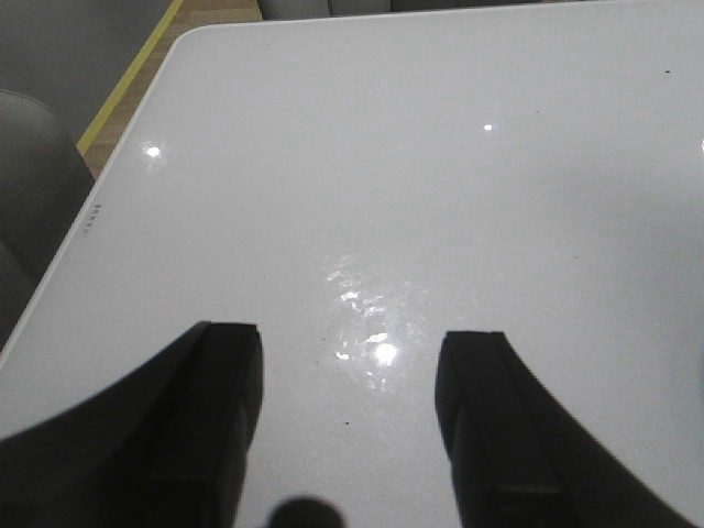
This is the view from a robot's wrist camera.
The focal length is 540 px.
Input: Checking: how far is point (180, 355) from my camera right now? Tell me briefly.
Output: Measured from the camera, point (180, 355) is 9.8 centimetres away.
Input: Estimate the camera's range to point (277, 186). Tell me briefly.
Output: Point (277, 186) lies at roughly 54.8 centimetres from the camera.
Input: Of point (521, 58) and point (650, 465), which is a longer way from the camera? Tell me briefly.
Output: Between point (650, 465) and point (521, 58), the one that lies farther from the camera is point (521, 58).
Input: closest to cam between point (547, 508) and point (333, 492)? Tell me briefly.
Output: Of point (547, 508) and point (333, 492), the one in front from the camera's view is point (547, 508).
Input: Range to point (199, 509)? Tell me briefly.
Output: Point (199, 509) lies at roughly 7.6 centimetres from the camera.
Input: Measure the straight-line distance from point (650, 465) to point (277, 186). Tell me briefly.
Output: Measured in 3D, the distance from point (650, 465) to point (277, 186) is 38.8 centimetres.
